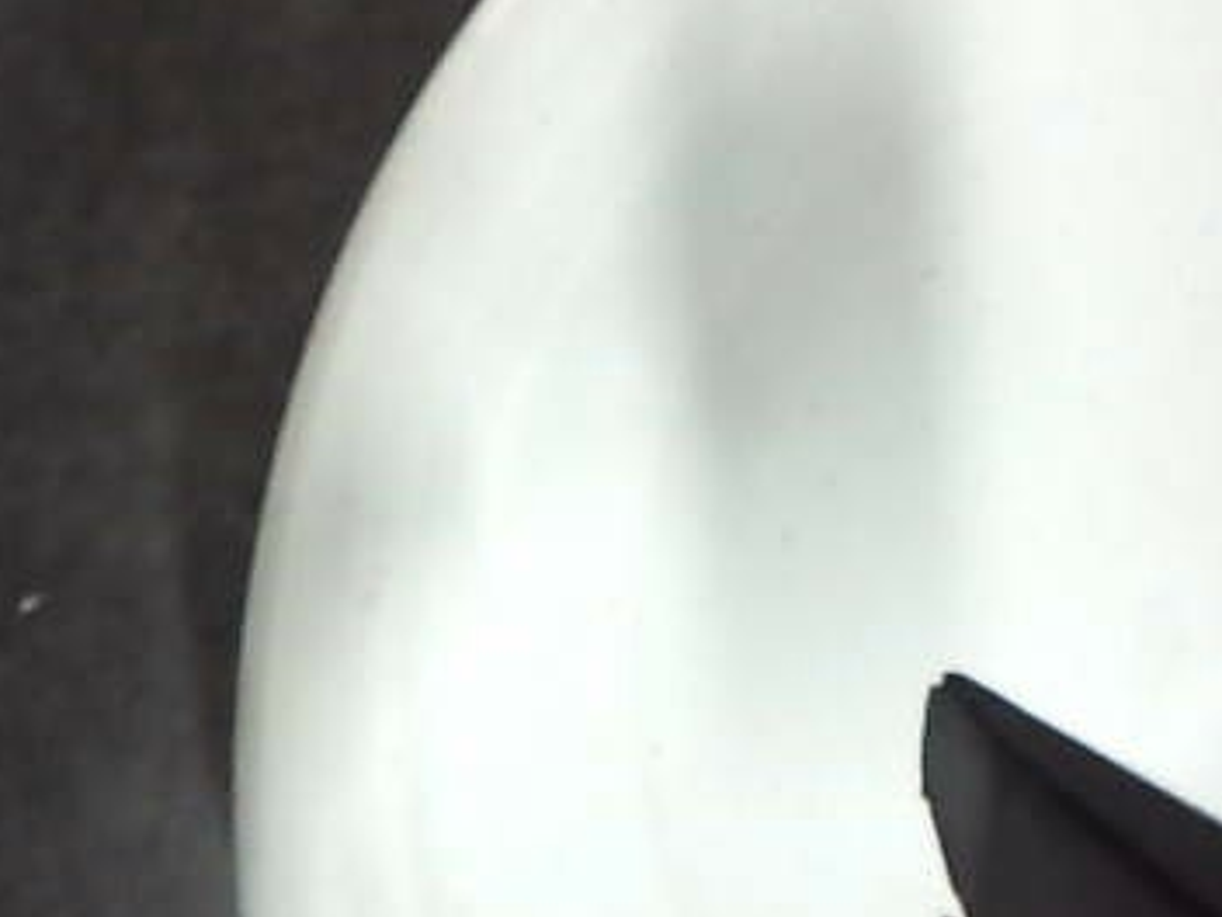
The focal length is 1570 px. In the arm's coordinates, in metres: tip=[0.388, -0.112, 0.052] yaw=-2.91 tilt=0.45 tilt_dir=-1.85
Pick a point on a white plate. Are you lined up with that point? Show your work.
White plate: pixel (907, 258)
Where the gripper would land: (370, 699)
Offset right in the image ≈ 0.060 m
Offset up in the image ≈ 0.039 m
Image right, in the arm's axes = (cos(yaw), sin(yaw)) = (cos(-2.91), sin(-2.91)) = (-0.973, -0.230)
Image up, in the arm's axes = (-sin(yaw), cos(yaw)) = (0.230, -0.973)
Move = offset right × image right + offset up × image up = 0.060 × (-0.973, -0.230) + 0.039 × (0.230, -0.973) = (-0.049, -0.052) m
Target = tip + move = (0.388, -0.112) + (-0.049, -0.052) = (0.339, -0.164) m
Length of the move = √((-0.049)² + (-0.052)²) = 0.071 m
Lined up (within 0.02 m)? 0.071 ≥ 0.02, so no
